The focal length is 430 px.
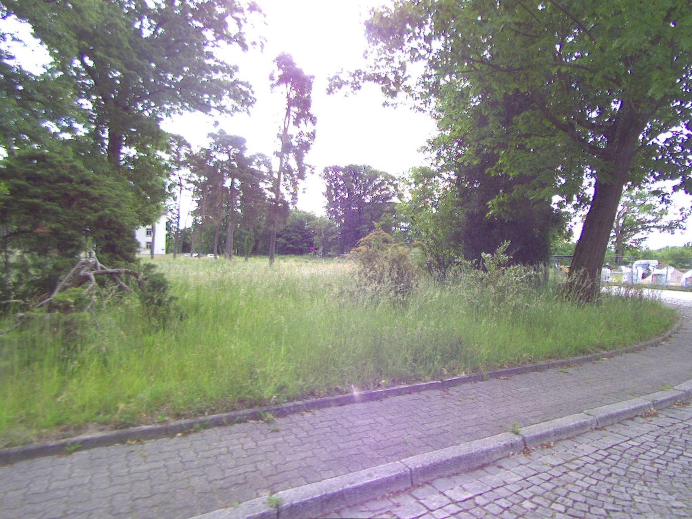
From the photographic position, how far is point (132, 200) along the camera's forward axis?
31610 mm

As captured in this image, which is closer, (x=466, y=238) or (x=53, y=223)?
(x=53, y=223)

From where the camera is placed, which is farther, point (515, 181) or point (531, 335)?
point (515, 181)

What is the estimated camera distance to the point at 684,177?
407 inches

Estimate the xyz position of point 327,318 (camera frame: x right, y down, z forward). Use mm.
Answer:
(-246, 779, 5797)

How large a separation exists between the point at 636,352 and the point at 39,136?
1499cm

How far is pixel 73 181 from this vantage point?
370 inches

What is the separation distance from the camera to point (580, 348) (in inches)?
259

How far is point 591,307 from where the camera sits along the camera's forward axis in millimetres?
8850

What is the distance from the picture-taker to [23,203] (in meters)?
8.73

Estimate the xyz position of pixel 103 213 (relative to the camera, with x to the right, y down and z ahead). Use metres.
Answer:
(-5.27, -0.95, 9.36)

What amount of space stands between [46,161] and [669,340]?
1309 cm

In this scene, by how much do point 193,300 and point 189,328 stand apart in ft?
8.73

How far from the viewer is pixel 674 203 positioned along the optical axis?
77.9 metres

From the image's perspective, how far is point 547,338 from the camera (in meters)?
6.59

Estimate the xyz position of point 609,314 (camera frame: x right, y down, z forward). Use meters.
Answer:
(5.33, 1.07, 8.50)

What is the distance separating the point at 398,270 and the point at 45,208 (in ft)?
25.7

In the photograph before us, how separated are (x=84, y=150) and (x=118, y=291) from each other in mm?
20718

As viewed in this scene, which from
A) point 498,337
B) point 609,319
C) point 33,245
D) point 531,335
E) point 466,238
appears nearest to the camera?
point 498,337

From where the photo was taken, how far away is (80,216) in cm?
908

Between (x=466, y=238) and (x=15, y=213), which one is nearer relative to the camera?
(x=15, y=213)

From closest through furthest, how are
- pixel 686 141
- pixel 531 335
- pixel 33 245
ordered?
pixel 531 335 → pixel 686 141 → pixel 33 245

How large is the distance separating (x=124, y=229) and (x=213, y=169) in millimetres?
53840
